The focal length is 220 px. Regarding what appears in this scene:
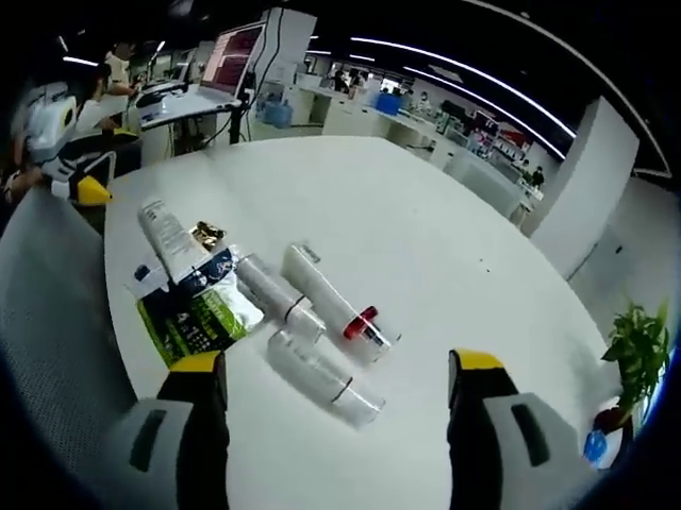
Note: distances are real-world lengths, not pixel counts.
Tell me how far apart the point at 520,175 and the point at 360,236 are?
3372 millimetres

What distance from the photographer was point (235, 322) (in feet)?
0.681

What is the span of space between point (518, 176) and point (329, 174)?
324.7cm

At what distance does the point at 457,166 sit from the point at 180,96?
1269 millimetres

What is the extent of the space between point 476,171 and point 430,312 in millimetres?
1009

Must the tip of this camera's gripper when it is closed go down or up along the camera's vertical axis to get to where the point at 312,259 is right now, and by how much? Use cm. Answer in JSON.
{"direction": "up", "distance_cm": 5.0}

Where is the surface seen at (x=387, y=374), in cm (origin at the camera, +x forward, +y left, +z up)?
(21.6, -5.4, -13.1)

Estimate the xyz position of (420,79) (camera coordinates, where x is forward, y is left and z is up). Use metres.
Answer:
(3.760, -1.918, 4.096)

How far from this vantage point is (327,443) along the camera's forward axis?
0.149m

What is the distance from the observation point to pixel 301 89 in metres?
2.758

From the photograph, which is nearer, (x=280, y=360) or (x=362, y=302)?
(x=280, y=360)

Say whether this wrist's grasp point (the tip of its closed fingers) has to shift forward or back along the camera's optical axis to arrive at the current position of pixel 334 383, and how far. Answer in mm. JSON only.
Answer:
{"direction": "forward", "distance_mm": 44}

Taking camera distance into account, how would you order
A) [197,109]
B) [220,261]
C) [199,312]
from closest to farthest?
[199,312] < [220,261] < [197,109]

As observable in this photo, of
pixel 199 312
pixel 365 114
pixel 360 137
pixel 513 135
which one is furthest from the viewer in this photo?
pixel 513 135

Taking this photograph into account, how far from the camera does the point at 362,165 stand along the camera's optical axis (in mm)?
626

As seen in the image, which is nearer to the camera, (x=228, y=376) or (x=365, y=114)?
(x=228, y=376)

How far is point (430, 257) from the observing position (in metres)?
0.388

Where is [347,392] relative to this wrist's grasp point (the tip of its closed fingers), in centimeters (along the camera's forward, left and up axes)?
(4.1, 0.3, -6.4)

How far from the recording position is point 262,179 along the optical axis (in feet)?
1.403

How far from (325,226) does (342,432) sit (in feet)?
0.974

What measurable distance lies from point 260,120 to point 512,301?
3802 mm

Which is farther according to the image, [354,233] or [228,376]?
[354,233]

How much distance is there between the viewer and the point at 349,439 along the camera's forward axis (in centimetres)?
15.6

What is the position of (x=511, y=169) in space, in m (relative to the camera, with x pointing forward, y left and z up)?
(2.338, -2.484, 1.229)

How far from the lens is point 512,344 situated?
28.5cm

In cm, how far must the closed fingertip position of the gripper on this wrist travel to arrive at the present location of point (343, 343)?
11.2

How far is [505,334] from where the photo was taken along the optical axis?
0.300 m
